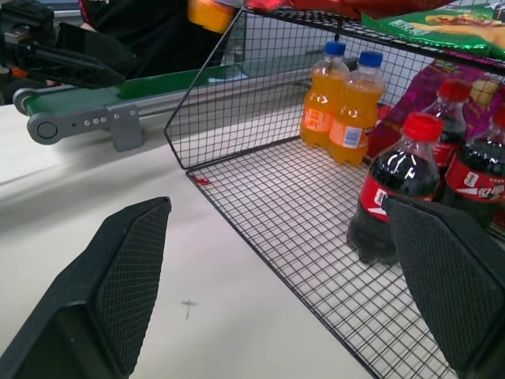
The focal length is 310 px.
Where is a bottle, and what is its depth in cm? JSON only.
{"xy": [404, 170], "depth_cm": 26.6}
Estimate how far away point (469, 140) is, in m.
0.319
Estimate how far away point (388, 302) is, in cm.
29.3
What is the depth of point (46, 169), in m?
0.424
